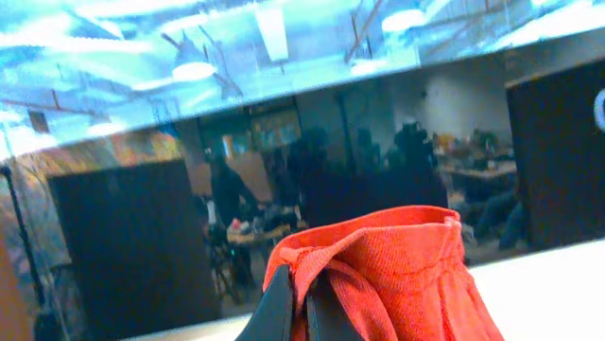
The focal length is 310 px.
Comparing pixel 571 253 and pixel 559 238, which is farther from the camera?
pixel 559 238

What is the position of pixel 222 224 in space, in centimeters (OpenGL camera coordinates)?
(-19.9, -13.1, -75.4)

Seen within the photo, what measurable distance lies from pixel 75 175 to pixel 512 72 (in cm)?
108.8

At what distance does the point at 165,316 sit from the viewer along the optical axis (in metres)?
0.75

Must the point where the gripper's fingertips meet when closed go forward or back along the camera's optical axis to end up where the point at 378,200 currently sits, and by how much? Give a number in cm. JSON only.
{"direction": "forward", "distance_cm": 65.6}

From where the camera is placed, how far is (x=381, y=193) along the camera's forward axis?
2.463 ft

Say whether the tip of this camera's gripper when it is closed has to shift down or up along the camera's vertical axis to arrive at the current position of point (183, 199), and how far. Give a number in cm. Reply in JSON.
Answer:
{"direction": "down", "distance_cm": 3.4}

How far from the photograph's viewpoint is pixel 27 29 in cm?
72.2

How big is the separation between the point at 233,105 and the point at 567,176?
833 mm

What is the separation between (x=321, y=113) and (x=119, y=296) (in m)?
0.67

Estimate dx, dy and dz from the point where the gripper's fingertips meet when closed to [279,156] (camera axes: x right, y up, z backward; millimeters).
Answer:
(-59, 70, -658)

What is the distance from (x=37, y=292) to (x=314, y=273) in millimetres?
934

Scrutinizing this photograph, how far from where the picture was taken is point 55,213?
0.72 metres

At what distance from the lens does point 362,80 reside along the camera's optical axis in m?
0.75

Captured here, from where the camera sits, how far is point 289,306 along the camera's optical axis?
68 mm

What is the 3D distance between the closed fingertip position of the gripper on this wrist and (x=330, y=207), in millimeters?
663

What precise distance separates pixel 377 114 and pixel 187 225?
539 mm

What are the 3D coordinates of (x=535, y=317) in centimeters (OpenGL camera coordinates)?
(45.5, -28.7, -59.7)

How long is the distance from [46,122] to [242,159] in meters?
0.48

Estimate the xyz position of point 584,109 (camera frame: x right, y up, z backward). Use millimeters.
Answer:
(670, 148, -725)

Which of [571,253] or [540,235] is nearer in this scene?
[571,253]

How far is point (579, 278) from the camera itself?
1.940ft

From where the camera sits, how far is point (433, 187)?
74.9 centimetres

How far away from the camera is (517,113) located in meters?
0.73
